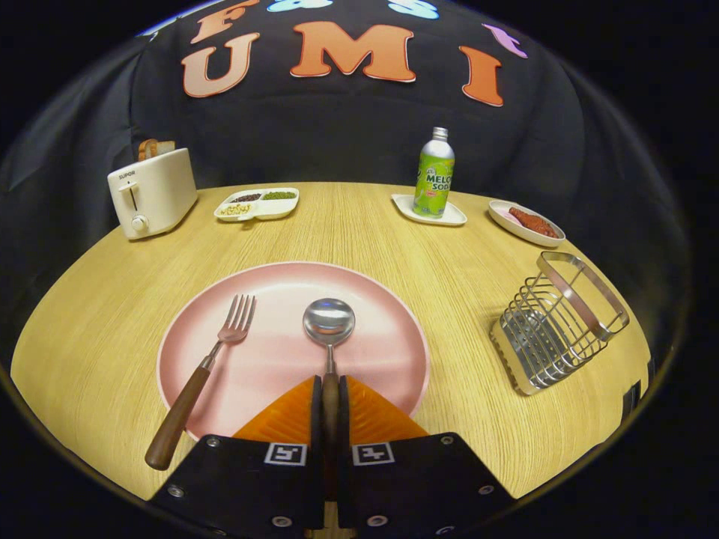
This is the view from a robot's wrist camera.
the green soda bottle at [435, 174] rearward offset from the pink plate at [370, 299]: 0.150 m
